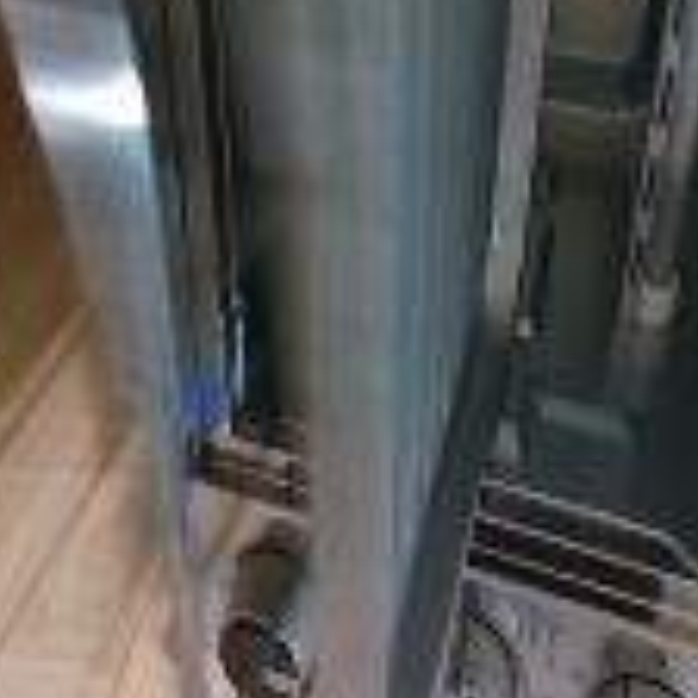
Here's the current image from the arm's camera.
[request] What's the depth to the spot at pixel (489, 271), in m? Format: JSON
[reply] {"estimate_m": 0.29}
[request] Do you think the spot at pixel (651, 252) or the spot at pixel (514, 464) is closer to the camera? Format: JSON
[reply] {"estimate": "spot at pixel (514, 464)"}
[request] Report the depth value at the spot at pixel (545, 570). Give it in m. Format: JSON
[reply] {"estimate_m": 0.24}
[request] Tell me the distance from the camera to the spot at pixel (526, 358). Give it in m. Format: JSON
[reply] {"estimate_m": 0.29}
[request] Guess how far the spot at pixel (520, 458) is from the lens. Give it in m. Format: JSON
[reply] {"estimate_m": 0.26}
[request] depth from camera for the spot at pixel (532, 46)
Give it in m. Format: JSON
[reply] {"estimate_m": 0.26}
